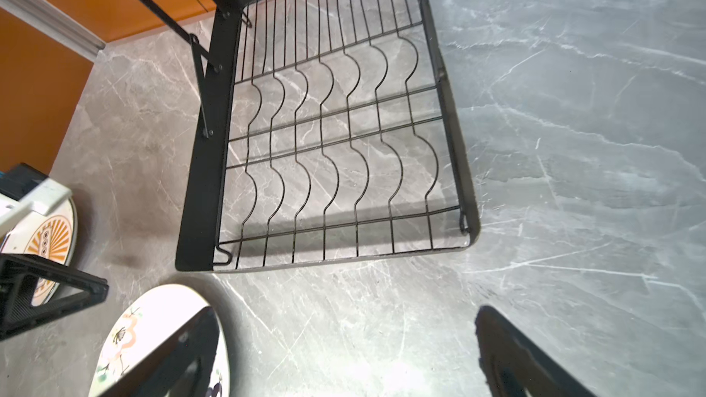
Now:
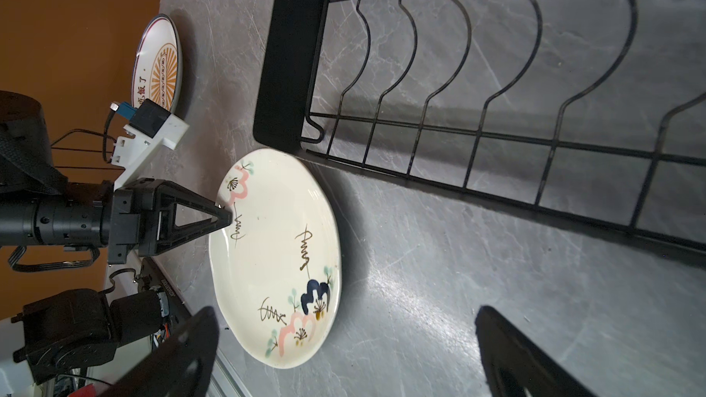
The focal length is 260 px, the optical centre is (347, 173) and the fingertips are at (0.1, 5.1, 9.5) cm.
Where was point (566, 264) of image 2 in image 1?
[387, 287]
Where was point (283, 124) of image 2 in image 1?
[199, 256]
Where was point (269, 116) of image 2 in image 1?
[187, 253]
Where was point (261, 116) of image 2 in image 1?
[182, 252]
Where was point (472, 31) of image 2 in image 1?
[311, 175]
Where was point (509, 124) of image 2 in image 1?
[342, 218]
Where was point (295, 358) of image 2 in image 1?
out of view
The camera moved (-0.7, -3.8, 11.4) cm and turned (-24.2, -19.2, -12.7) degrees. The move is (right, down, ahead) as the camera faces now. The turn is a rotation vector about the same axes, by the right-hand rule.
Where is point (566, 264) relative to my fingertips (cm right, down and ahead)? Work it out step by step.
In image 1: (387, 287)
Lens distortion: small
Without the rotation = (387, 287) rotated by (24.2, 19.2, 12.7) degrees = (461, 191)
Disparity in x = 461 - 566 = -105 px
Pixels from centre = 461 - 347 = 114 px
Depth = (focal length * move right - pixels from centre * move ahead) / disparity = (260 * (-0.7) - 114 * 11.4) / (-105) = (-182 - 1299.6) / (-105) = -1481.6 / (-105) = 14.1 cm
Right of the camera ~ 11.9 cm
Down from the camera ~ 4.6 cm
From the fingertips = (right, down, depth) - fingertips = (11.9, 4.6, 14.1) - (0.1, 5.1, 9.5) = (11.8, -0.5, 4.6) cm
Between the fingers? no
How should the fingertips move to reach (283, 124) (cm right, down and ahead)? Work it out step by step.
In image 1: (199, 256)
Lens distortion: small, but non-square pixels can throw off triangulation
Depth ~ 21.0 cm
Right of the camera ~ -5.1 cm
Down from the camera ~ -3.6 cm
From the fingertips = (right, down, depth) - fingertips = (-5.1, -3.6, 21.0) - (0.1, 5.1, 9.5) = (-5.2, -8.7, 11.5) cm
Between the fingers? no
